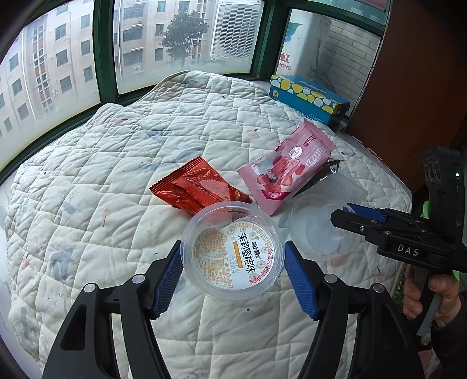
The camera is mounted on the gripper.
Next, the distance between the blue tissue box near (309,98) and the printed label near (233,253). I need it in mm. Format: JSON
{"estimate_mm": 471}
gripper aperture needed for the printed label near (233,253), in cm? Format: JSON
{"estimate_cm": 5.0}
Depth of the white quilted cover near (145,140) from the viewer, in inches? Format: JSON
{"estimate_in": 11.5}
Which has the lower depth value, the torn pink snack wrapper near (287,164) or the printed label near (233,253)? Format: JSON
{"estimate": "printed label"}
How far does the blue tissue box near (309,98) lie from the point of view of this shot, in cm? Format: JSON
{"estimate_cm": 40.5}
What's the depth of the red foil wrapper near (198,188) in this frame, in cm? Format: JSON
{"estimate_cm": 20.3}
